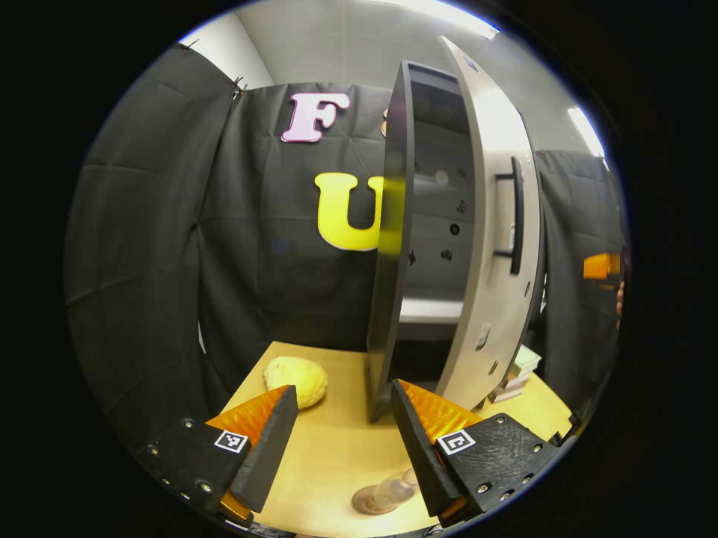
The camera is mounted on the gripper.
Operator: Please tell me the depth of the surface at (305, 143) as seen from the camera. A rough figure will do.
Robot: 84 cm.
Operator: How far does the surface at (359, 107) lie from the point of view of this shot? A rough figure will do.
Robot: 83 cm.
Operator: Which is farther out, the surface at (356, 233) or the surface at (320, 400)?
Robot: The surface at (356, 233).
Operator: Let me know the depth of the surface at (292, 230). A rough figure will do.
Robot: 88 cm.
Operator: How far does the surface at (250, 297) lie from the point of view of this shot? A rough figure will do.
Robot: 92 cm.
Operator: Tell me the distance from the viewpoint to the surface at (226, 367). A rough figure will do.
Robot: 98 cm.
Operator: Could you tell me how far apart the surface at (305, 143) and the surface at (250, 297) really are? A rough figure will do.
Robot: 78 cm.
